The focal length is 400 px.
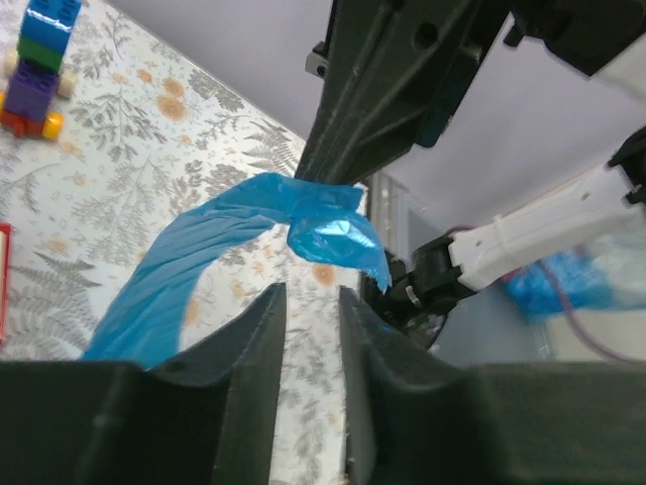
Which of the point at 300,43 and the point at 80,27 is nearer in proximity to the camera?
the point at 80,27

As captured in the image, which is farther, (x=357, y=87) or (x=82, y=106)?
(x=82, y=106)

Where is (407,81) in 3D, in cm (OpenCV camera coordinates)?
(3.3, -5.9, 14.1)

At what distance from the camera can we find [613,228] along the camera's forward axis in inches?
15.36

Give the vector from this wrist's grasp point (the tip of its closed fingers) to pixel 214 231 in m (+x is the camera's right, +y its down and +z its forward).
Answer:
(-0.034, -0.023, -0.009)

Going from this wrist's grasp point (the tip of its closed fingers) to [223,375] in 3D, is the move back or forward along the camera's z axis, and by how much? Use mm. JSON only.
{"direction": "back", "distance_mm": 85}

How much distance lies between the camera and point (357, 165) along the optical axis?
173 mm

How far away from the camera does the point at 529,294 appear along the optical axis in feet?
2.722

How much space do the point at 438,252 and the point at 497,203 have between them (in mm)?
386

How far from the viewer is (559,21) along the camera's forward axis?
20.9 centimetres

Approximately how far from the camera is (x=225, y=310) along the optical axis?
0.439 metres

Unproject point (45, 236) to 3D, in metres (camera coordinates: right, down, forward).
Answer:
(-0.247, -0.008, 0.359)

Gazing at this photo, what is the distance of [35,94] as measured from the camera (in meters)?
0.349

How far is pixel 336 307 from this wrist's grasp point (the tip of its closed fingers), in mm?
402

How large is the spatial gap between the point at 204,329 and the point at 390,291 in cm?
28.9

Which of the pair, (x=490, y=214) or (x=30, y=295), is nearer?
(x=30, y=295)

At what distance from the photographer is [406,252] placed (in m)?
0.719

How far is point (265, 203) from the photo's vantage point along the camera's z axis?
13.5 centimetres

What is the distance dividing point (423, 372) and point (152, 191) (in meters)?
0.439

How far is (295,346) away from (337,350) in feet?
0.217

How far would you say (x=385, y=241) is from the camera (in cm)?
69.2

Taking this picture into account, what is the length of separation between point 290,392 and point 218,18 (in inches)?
21.27

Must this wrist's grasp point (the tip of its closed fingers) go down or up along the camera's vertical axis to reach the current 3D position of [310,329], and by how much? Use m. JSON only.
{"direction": "down", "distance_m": 0.087}

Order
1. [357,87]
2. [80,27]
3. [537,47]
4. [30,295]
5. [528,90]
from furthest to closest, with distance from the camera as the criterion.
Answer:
1. [528,90]
2. [537,47]
3. [80,27]
4. [30,295]
5. [357,87]

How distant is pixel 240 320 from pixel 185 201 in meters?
0.399

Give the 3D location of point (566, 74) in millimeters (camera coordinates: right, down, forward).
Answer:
(393, -268, 611)

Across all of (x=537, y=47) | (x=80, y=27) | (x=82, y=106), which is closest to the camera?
(x=82, y=106)
